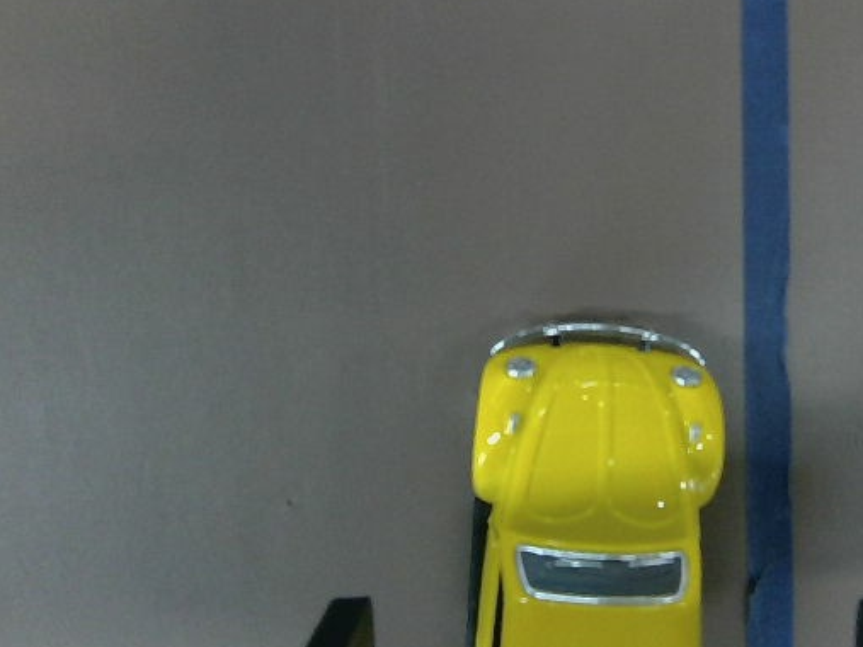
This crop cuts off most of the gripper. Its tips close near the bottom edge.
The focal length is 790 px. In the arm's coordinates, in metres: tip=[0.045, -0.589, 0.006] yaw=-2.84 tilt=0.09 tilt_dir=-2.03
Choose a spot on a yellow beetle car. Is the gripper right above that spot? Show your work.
Yellow beetle car: pixel (598, 463)
Spot straight below the gripper: (608, 618)
Gap right in the image ≈ -0.004 m
Gap up in the image ≈ 0.035 m
Image right, in the arm's axes = (cos(yaw), sin(yaw)) = (cos(-2.84), sin(-2.84)) = (-0.955, -0.297)
Image up, in the arm's axes = (-sin(yaw), cos(yaw)) = (0.297, -0.955)
Move = gap right * image right + gap up * image up = -0.004 * (-0.955, -0.297) + 0.035 * (0.297, -0.955) = (0.014, -0.032) m
Target = tip + move = (0.045, -0.589) + (0.014, -0.032) = (0.059, -0.621) m
Length of the move = sqrt(0.014^2 + (-0.032)^2) = 0.035 m
Lined up (within 0.02 m)? 0.035 >= 0.02, so no
